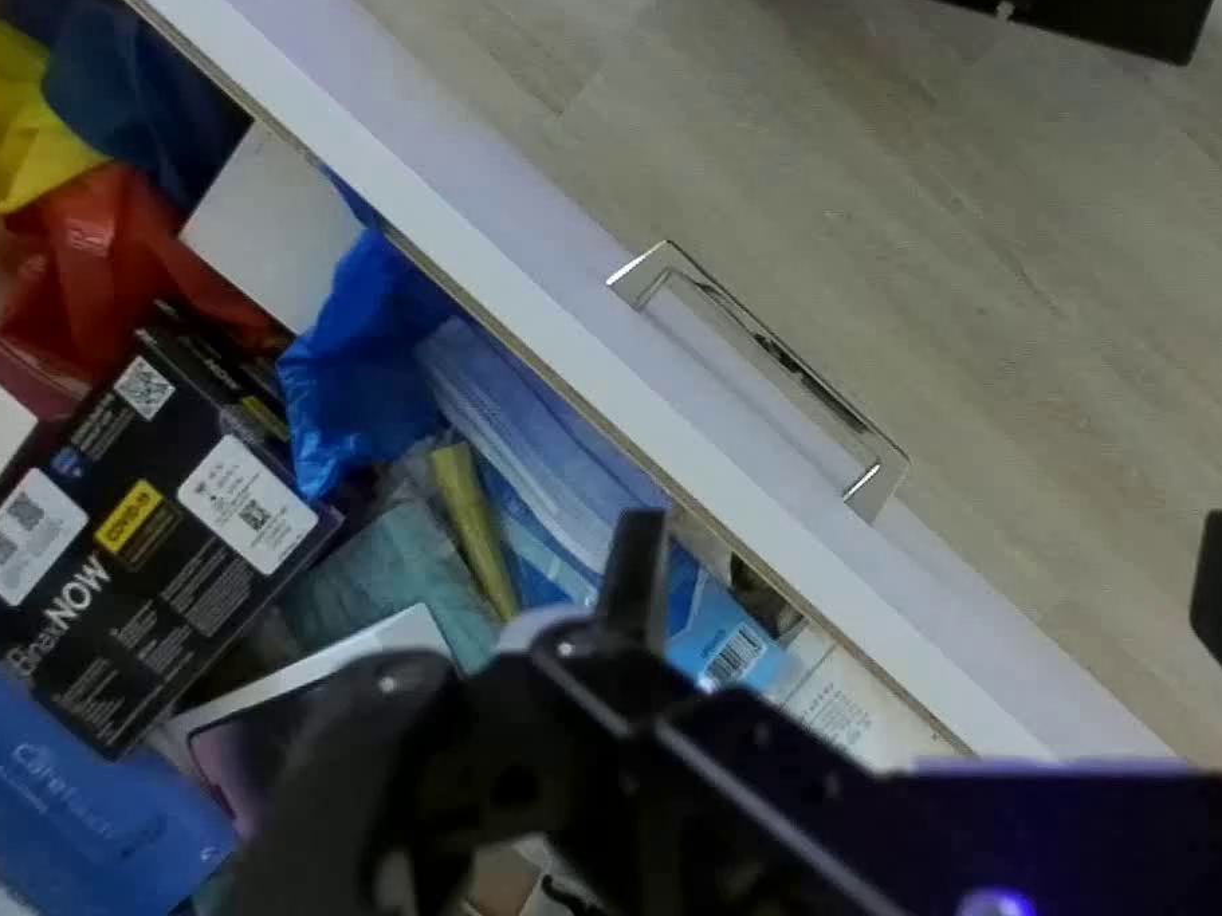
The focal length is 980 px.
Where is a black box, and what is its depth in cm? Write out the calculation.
Location: (142, 535)
Opposite edges: (45, 449), (243, 627)
Span in pixels = √((243 - 45)² + (627 - 449)²) = 266 px
Actual span ≈ 10.7 cm
Distance from the camera = focal length · actual span / span in pixels = 980 · 10.7 / 266 = 39.4 cm
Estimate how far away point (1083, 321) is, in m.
1.095
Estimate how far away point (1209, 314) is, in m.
1.076
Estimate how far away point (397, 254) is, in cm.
39.0
